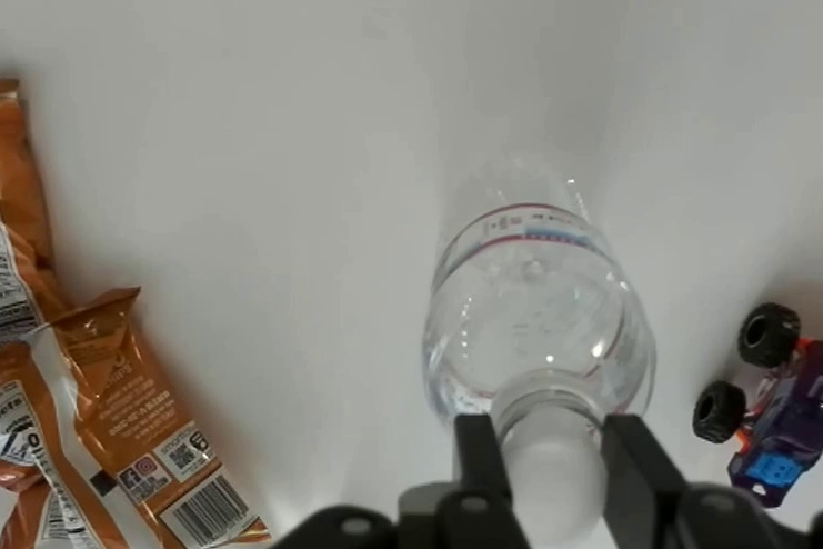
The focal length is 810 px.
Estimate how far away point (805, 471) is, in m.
0.352
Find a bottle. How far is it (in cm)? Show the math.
Location: (538, 340)
Opposite edges: (433, 406), (636, 295)
Apparent span = sqrt((636 - 433)^2 + (406 - 295)^2) = 231 px
Physical span: about 6.1 cm
Distance from the camera = focal length * physical span / apparent span = 810 * 6.1 / 231 = 21.4 cm
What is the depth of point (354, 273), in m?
0.361
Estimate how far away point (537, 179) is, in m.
0.337
